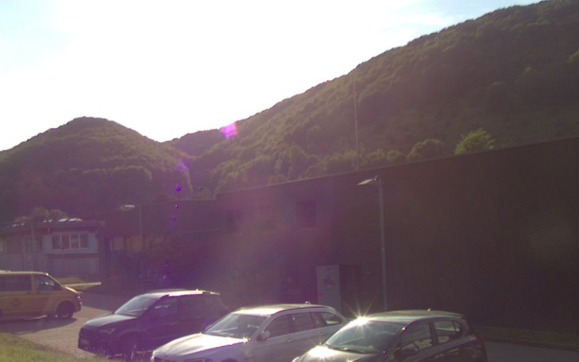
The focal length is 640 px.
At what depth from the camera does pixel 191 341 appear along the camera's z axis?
12538 mm

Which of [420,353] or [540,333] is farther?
[540,333]

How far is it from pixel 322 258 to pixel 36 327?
12199 millimetres

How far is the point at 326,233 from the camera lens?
27.6 metres

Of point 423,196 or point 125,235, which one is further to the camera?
point 125,235

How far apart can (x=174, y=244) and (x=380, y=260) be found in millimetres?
12760

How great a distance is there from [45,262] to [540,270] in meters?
47.8

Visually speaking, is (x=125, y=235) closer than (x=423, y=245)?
No

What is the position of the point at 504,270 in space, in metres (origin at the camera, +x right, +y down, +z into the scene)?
(6.71, 2.84, 22.03)

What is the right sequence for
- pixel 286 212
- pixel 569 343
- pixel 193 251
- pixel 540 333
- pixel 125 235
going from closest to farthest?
pixel 569 343, pixel 540 333, pixel 286 212, pixel 193 251, pixel 125 235

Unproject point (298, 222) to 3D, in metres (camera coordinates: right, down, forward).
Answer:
(0.30, 1.81, 29.09)

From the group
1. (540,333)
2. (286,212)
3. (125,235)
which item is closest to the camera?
(540,333)

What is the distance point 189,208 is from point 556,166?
20586mm

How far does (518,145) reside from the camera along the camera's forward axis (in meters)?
21.9

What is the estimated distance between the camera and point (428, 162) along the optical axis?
24.2 meters

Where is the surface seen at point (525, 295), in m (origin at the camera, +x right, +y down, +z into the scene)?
(7.20, 3.56, 21.63)

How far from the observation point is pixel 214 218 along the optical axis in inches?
1476

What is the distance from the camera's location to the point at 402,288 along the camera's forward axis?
24903 mm

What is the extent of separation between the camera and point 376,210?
2588 cm

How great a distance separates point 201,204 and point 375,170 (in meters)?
14.1

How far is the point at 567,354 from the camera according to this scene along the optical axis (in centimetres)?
1686

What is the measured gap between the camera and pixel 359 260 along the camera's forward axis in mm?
26386

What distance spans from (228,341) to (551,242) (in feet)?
41.4
